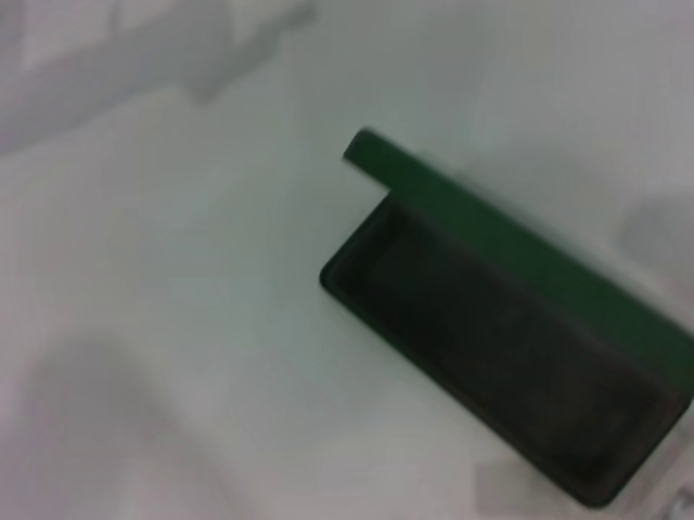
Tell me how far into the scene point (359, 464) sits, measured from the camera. 299 millimeters
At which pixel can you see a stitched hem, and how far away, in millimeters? not in view
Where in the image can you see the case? (510, 368)
